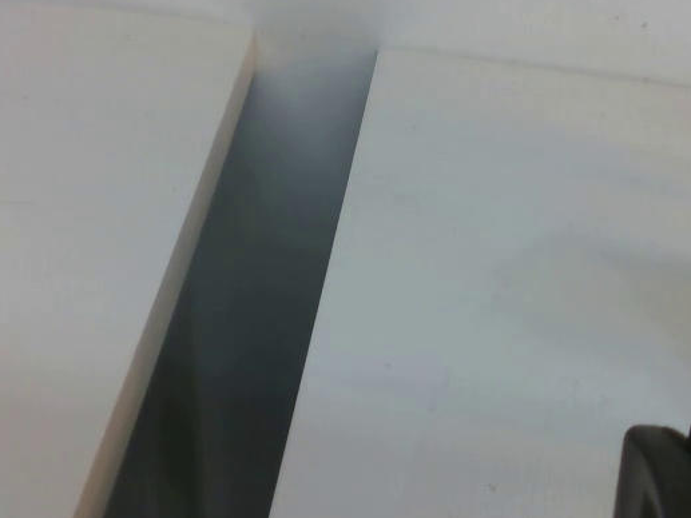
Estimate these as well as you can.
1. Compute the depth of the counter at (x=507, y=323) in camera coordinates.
approx. 384 mm
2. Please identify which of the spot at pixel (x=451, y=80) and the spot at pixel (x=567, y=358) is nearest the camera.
the spot at pixel (x=567, y=358)
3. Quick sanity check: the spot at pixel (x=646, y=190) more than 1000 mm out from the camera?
no
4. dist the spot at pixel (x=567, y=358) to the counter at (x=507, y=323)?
approx. 33 mm
